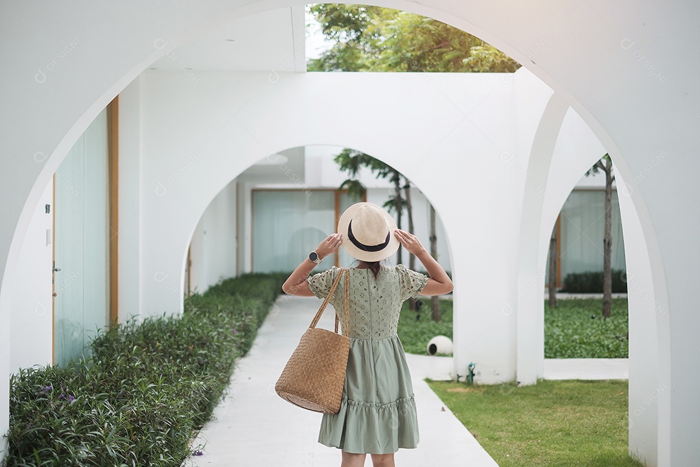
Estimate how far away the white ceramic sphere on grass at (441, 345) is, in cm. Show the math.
Edge pixels: (426, 347), (453, 347)
Actual size ~ 32.4 cm
Size in the image = 453 - 426 = 27 px
Focal length ~ 650 px
Depth = focal length * actual size / size in the image = 650 * 32.4 / 27 = 780.0 cm
